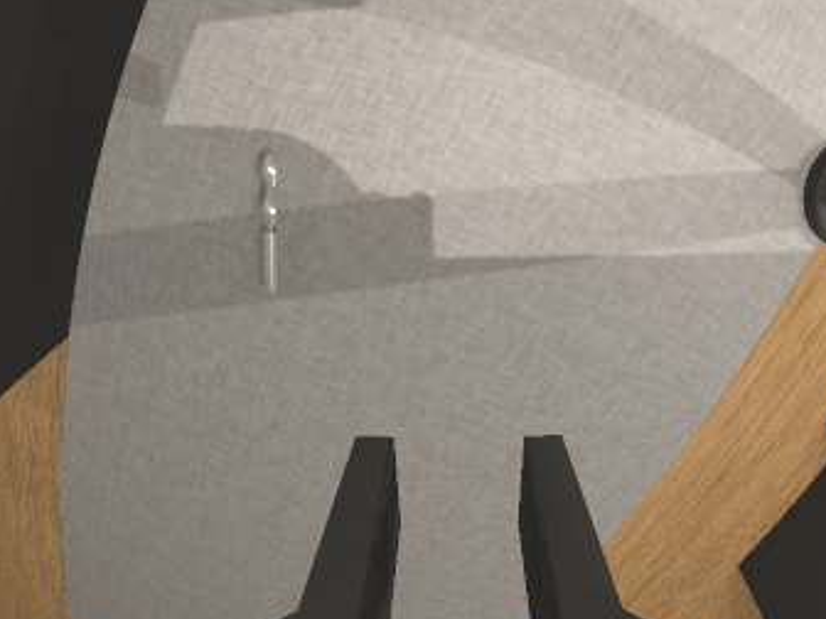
- If I wanted my jaws lined up with the drill bit, how far would I slide sideways (millimeters)? Leave out the unit. Positive means right.
= -131
- Along the approach vector, what's the offset from the TCP to the surface at (566, 278) (millimeters)? Leave out the unit.
= 297
- How far must I push the gripper forward so the fingertips line up with the drill bit (millimeters)? Leave out the unit.
= 286
